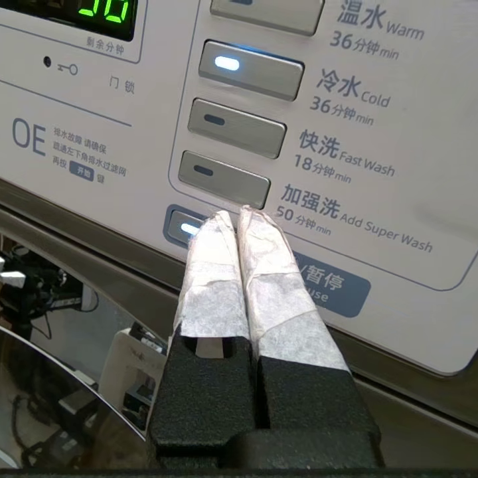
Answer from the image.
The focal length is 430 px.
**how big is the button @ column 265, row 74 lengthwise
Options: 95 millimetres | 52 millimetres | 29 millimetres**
29 millimetres

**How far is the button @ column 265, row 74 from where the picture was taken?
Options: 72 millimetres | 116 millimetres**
116 millimetres

